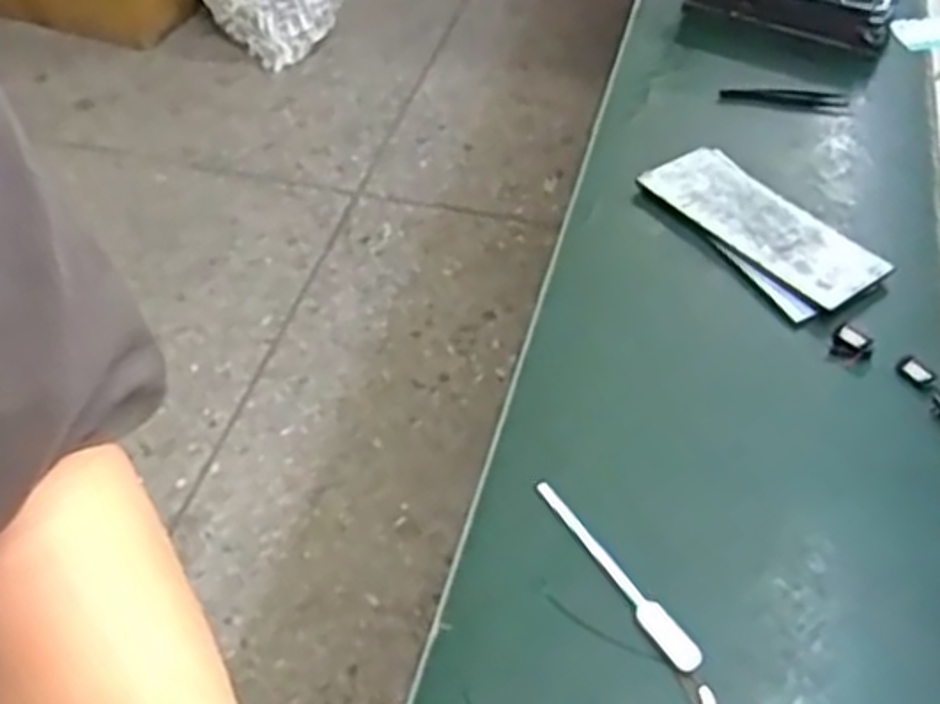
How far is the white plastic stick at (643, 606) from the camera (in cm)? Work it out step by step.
Opposite edges: (535, 487), (697, 669)
True span ≈ 14.0 cm
Span in pixels = √((697 - 535)² + (669 - 487)²) = 244 px
Focal length ≈ 1130 px
Depth = focal length × true span / span in pixels = 1130 × 14.0 / 244 = 64.8 cm
